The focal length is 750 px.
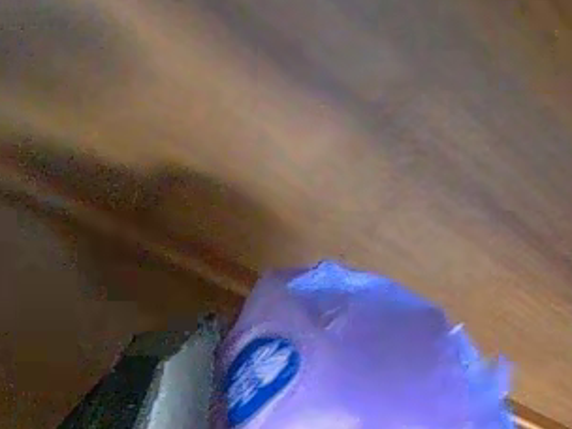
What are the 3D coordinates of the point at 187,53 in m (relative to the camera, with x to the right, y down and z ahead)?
(-0.028, -0.047, 0.231)

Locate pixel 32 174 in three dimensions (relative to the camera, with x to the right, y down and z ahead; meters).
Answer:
(-0.070, -0.010, 0.220)

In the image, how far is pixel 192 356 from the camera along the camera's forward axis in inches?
4.02

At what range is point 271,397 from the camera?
10.5cm

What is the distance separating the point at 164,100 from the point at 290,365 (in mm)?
147

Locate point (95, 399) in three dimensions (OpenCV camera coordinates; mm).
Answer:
(-22, 22, 86)

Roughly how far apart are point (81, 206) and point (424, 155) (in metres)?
0.112

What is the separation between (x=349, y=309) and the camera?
0.117 metres

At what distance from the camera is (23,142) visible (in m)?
0.230

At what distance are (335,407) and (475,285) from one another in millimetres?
200

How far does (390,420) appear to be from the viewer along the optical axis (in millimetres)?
104

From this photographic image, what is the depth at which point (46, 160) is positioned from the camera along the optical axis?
22.9cm

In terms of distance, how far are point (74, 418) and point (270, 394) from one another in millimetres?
31

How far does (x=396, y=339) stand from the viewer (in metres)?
0.114

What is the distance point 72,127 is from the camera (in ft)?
0.785

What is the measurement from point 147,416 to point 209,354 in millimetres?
33

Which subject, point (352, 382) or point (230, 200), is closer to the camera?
point (352, 382)

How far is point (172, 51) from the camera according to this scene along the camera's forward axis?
23.0 cm

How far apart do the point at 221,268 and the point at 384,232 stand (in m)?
0.067
